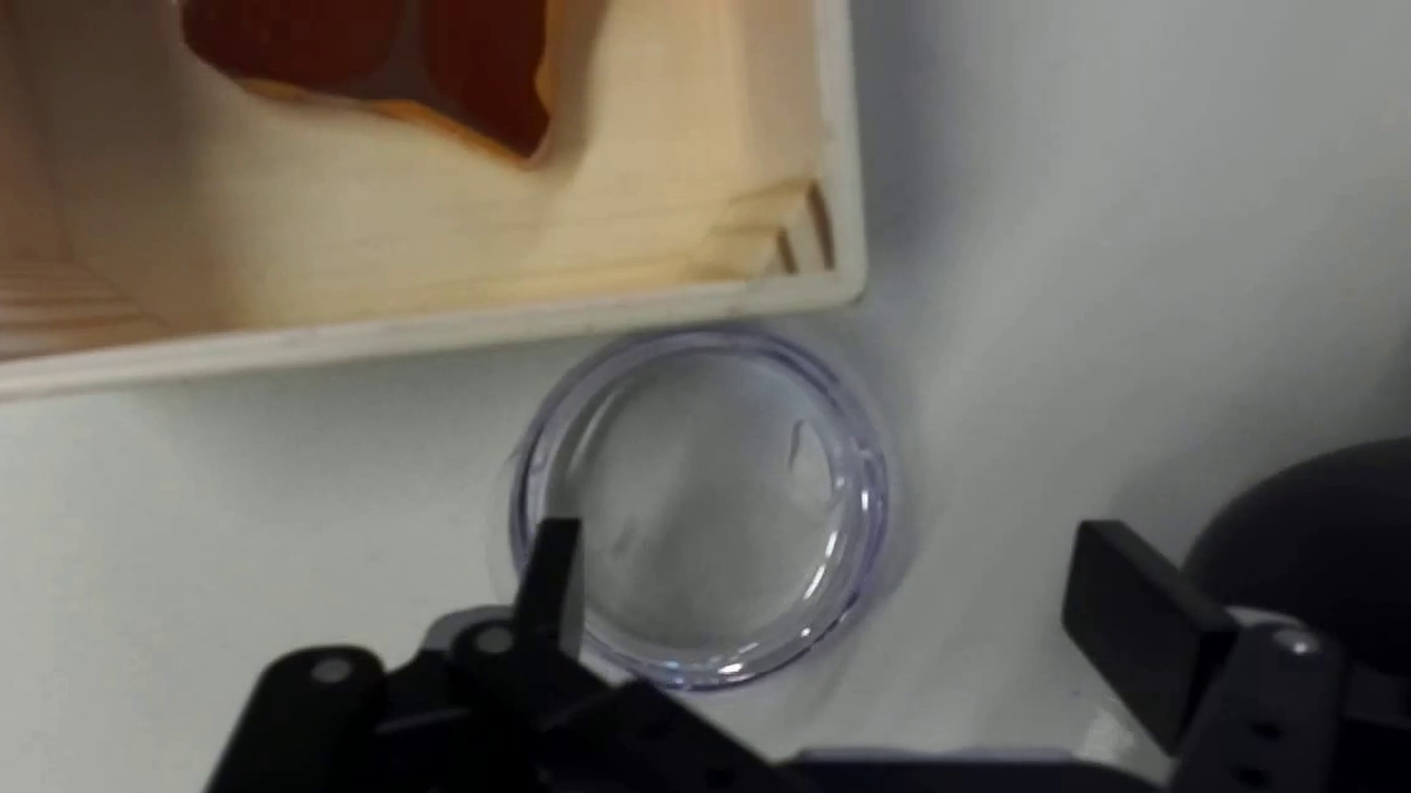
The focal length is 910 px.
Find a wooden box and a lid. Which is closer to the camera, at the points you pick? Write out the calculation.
Wooden box: pixel (132, 224), depth ~ 16.5 cm
Lid: pixel (703, 446), depth ~ 18.9 cm
Compare the depths: 16.5 < 18.9
Closer to the camera: wooden box
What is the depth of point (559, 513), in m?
0.188
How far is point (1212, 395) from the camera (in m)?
0.202
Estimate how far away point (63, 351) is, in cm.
13.2
